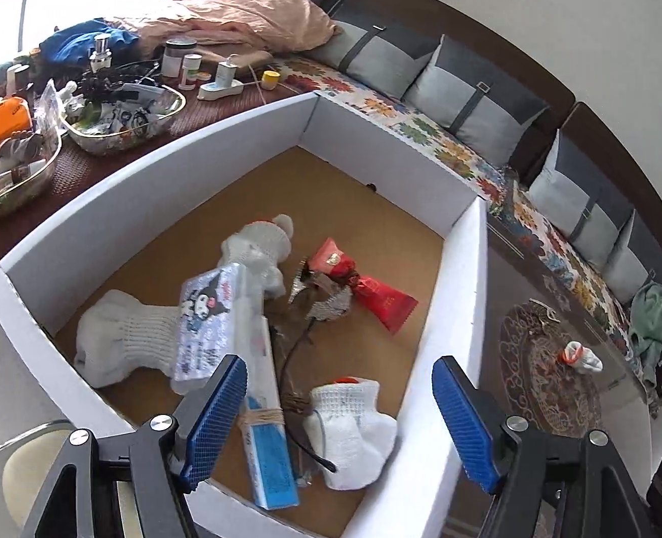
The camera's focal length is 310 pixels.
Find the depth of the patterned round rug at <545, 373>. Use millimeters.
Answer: 400 mm.
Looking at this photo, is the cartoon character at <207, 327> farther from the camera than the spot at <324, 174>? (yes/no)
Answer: No.
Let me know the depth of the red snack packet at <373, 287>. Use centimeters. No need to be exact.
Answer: 32 cm.
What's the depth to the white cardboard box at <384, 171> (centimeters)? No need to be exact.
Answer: 47 cm.
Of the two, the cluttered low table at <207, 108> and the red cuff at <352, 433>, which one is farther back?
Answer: The cluttered low table.
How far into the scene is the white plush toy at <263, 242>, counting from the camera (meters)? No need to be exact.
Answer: 0.28 m.
